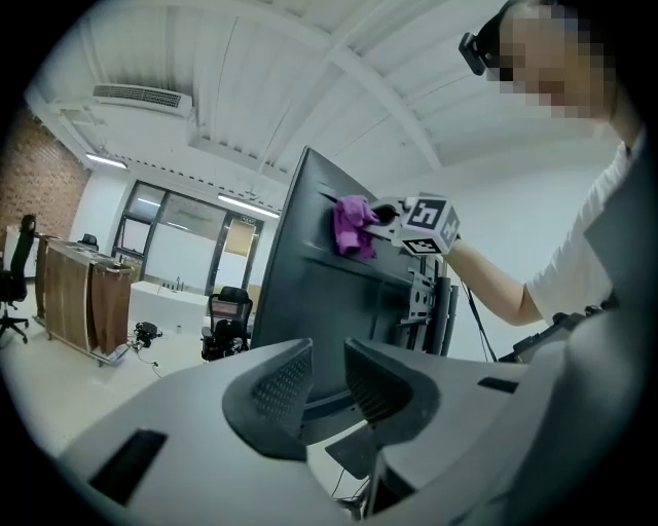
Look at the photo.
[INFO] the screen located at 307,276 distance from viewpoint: 0.341 meters.
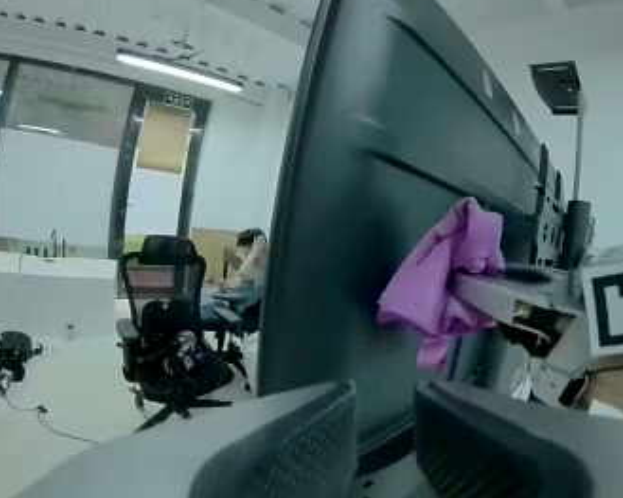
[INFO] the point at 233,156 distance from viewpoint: 4.040 meters.
